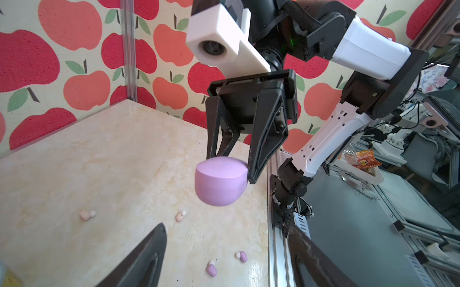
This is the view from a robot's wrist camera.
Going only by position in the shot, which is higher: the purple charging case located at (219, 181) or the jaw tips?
the purple charging case located at (219, 181)

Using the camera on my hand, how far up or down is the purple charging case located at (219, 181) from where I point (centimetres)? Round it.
1cm up

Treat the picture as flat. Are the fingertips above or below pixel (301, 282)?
above

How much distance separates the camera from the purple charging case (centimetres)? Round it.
12cm

